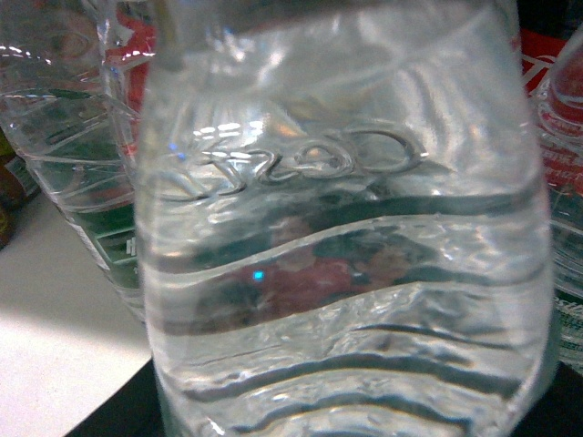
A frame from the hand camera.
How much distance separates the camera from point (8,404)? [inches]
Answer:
9 inches.
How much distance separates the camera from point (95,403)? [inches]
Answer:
8 inches.
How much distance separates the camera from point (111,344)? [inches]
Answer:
9 inches.
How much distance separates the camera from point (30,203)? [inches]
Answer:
14 inches.
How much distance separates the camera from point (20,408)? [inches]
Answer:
8 inches.
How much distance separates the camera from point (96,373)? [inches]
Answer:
9 inches.
